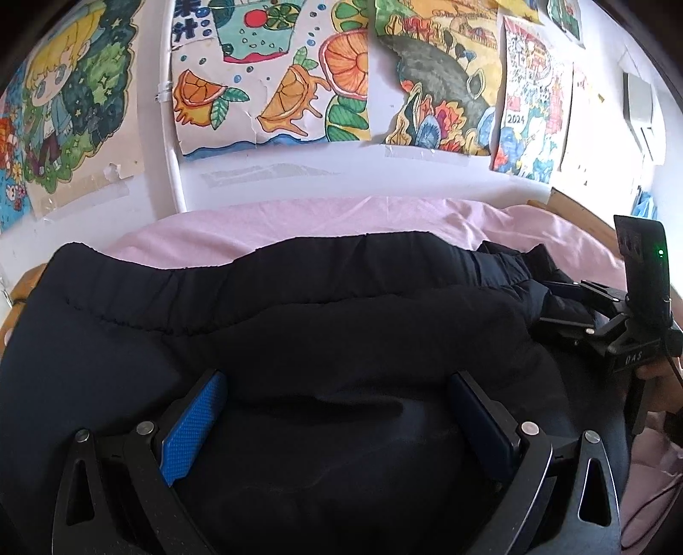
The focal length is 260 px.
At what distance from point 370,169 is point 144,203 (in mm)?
336

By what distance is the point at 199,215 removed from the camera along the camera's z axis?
0.261 m

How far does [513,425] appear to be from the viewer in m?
0.067

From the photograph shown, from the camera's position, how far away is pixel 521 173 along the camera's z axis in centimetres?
43.3

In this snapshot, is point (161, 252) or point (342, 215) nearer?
point (161, 252)

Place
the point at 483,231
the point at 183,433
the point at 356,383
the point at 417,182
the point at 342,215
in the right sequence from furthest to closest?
the point at 417,182 > the point at 483,231 > the point at 342,215 > the point at 356,383 > the point at 183,433

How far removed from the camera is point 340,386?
10.1cm

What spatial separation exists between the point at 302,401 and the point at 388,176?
1.219 feet

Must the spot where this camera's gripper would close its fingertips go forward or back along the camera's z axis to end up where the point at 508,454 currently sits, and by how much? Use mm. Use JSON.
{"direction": "back", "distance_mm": 73}

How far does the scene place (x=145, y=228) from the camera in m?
0.235

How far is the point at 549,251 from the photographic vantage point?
29.0cm

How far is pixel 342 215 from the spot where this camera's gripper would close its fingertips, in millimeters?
211

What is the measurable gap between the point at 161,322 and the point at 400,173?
0.385 m

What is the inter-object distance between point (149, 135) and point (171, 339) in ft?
0.967

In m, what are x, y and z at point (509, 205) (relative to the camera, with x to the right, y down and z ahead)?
(0.383, -0.204, 0.474)

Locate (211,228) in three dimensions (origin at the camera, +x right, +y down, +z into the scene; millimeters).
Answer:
(-126, -68, 237)

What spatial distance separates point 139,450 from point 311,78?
375 millimetres

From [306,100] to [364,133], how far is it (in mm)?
95

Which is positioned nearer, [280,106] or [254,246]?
[254,246]

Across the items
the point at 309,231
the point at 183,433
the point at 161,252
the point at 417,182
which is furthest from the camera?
the point at 417,182

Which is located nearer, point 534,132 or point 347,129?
point 347,129

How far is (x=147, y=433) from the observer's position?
0.059 meters

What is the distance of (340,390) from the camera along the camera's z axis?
10.1 cm

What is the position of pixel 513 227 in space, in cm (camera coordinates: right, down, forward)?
(28.5, -11.2, 34.7)

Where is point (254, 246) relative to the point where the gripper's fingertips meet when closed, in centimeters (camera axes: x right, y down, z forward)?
(-7.2, -7.9, 8.9)

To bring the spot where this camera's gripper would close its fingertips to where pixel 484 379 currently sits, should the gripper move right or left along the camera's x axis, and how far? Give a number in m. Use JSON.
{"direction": "right", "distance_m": 0.074}

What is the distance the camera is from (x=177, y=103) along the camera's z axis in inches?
8.30
